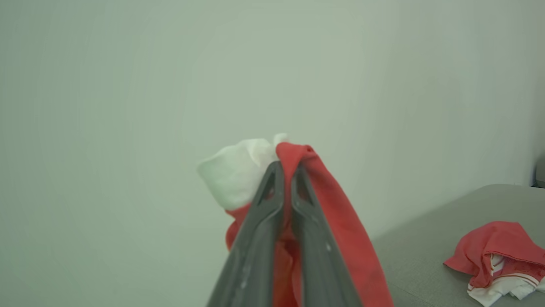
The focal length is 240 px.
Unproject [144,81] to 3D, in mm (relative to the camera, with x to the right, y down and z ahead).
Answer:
(-214, -122, 414)

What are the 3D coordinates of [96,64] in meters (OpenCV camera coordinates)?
(-0.272, -0.137, 0.378)

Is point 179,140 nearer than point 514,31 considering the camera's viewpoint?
Yes

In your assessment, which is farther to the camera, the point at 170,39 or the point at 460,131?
the point at 460,131

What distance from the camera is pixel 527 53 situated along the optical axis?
43.90 inches

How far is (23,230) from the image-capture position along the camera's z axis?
0.362 meters

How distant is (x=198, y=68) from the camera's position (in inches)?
17.82

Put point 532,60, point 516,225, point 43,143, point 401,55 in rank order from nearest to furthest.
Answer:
point 43,143 < point 516,225 < point 401,55 < point 532,60

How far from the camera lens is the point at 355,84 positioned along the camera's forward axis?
639mm

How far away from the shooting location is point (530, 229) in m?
0.605

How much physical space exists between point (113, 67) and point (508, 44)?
1.500 metres

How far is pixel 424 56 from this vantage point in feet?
2.461

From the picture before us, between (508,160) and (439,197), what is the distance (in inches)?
25.17

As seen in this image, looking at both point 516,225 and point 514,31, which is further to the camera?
point 514,31

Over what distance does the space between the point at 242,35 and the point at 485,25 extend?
3.395 feet

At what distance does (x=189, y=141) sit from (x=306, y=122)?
0.896 feet

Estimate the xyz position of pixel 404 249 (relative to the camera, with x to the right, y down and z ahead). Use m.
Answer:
(0.348, 0.254, 0.603)

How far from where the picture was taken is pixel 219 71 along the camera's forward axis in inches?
18.59

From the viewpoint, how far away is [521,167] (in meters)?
1.239

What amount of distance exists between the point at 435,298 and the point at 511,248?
0.174 metres

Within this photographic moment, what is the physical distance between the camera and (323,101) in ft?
1.967

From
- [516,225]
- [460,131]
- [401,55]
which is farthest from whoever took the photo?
[460,131]

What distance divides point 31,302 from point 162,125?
0.354 m
